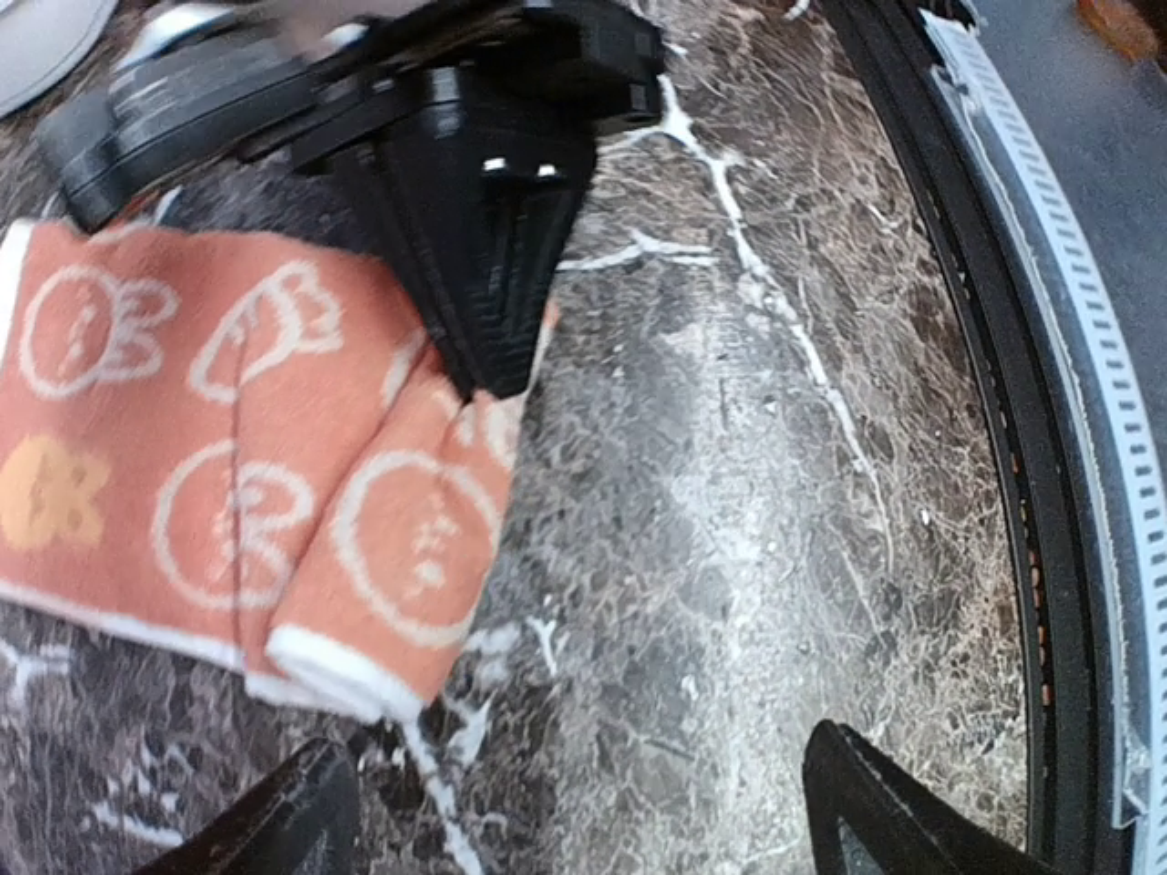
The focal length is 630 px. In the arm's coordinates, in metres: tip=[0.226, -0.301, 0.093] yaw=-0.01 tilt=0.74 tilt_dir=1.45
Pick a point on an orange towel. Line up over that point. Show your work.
Orange towel: pixel (252, 483)
Spot straight below the gripper: (554, 715)
Gap right in the picture ≈ -0.082 m
Gap up in the picture ≈ 0.060 m
Picture right, in the arm's axes = (cos(yaw), sin(yaw)) = (cos(-0.01), sin(-0.01)) = (1.000, -0.010)
Picture up, in the arm's axes = (-sin(yaw), cos(yaw)) = (0.010, 1.000)
Move = gap right * picture right + gap up * picture up = -0.082 * (1.000, -0.010) + 0.060 * (0.010, 1.000) = (-0.081, 0.061) m
New position = tip + move = (0.226, -0.301) + (-0.081, 0.061) = (0.145, -0.240) m
Distance to move = sqrt((-0.081)^2 + 0.061^2) = 0.101 m
Lined up already (within 0.02 m)? 0.101 >= 0.02, so no
